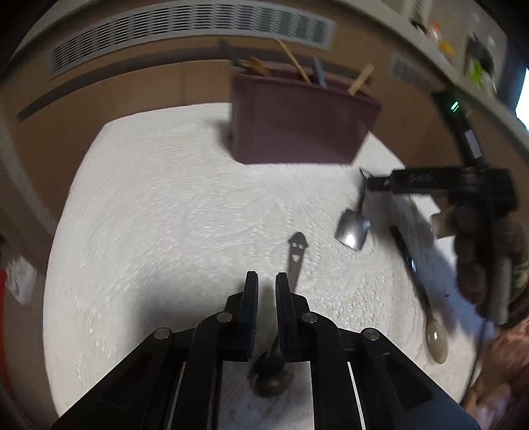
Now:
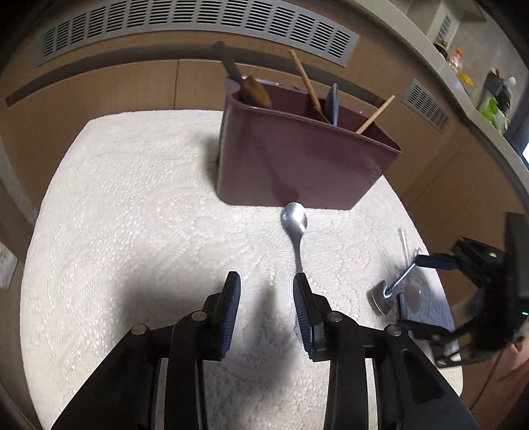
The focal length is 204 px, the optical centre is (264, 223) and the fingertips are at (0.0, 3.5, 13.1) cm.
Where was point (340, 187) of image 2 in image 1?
[337, 142]
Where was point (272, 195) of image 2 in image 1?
[282, 153]
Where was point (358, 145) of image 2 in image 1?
[345, 102]
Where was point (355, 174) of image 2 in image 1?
[347, 129]
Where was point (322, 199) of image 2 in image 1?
[324, 154]
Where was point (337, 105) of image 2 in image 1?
[322, 76]
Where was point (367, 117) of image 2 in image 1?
[350, 84]
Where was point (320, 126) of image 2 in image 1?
[311, 87]
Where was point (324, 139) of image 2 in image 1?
[317, 99]
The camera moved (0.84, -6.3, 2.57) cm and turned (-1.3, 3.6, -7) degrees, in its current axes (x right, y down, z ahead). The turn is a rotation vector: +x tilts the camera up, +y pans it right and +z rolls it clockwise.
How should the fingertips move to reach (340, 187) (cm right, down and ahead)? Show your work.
Same point in image 1: (337, 142)
Lens distortion: too large to triangulate
Depth by eye: about 22.0 cm
Right of the camera: about 8.7 cm
Down from the camera: about -4.1 cm
From the fingertips = (right, down, depth) - fingertips = (8.7, -4.1, 22.0) - (0.0, 3.5, 13.1) = (8.7, -7.6, 8.9) cm
Would the fingertips close on that exact spot? no
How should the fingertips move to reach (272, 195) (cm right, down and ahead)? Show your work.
Same point in image 1: (282, 153)
Lens distortion: too large to triangulate
Depth by eye: about 21.4 cm
Right of the camera = (x - centre x) * depth / focal length = (272 - 264) * 21.4 / 204 = 0.8 cm
Down from the camera = (y - centre y) * depth / focal length = (195 - 223) * 21.4 / 204 = -2.9 cm
From the fingertips = (right, down, depth) - fingertips = (0.8, -2.9, 21.4) - (0.0, 3.5, 13.1) = (0.8, -6.4, 8.3) cm
Would the fingertips close on that exact spot? no
